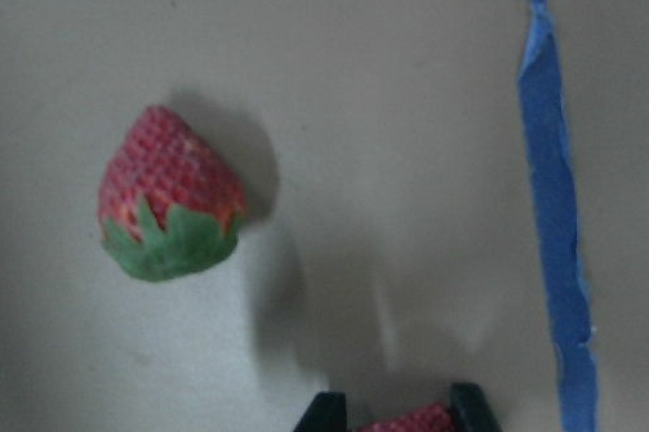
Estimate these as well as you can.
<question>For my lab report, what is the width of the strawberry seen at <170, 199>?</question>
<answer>32 mm</answer>
